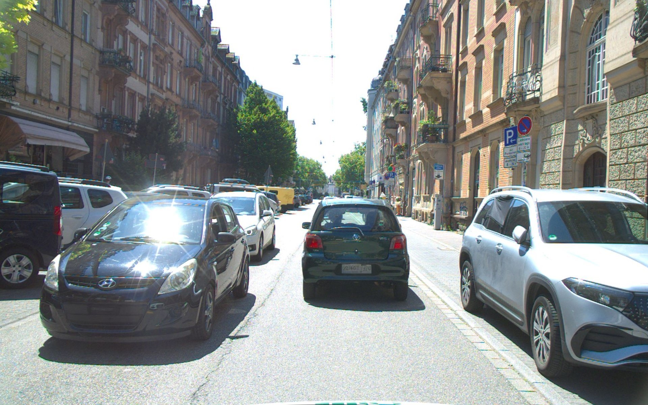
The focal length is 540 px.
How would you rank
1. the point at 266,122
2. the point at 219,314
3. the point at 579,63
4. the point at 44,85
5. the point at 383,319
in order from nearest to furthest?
the point at 219,314 < the point at 383,319 < the point at 579,63 < the point at 44,85 < the point at 266,122

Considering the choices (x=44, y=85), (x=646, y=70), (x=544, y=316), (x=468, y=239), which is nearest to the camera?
(x=544, y=316)

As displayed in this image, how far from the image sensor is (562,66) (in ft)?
47.5

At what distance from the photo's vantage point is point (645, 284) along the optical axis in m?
4.38

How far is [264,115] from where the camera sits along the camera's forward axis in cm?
6170

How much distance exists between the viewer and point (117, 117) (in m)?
31.8

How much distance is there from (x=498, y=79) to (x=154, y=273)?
1842 centimetres

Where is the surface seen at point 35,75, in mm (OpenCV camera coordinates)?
(-13826, -5572, 25632)

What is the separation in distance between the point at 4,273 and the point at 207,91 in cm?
5197

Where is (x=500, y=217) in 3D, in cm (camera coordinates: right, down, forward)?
(222, 23, 707)

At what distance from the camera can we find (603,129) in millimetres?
12217

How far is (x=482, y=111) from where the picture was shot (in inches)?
887

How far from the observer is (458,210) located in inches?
1026

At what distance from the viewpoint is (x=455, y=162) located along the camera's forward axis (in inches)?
1065

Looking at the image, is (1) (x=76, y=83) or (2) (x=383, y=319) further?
(1) (x=76, y=83)

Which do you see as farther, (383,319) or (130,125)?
(130,125)

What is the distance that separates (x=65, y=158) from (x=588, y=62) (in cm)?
2507

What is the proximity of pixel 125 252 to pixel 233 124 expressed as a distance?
57232 millimetres

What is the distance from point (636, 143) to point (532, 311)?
283 inches

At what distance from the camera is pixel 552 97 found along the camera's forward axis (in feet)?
48.2

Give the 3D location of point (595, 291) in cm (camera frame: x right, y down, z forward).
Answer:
(228, 76, 467)

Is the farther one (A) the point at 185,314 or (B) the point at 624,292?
(A) the point at 185,314

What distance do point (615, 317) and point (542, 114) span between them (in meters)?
12.4
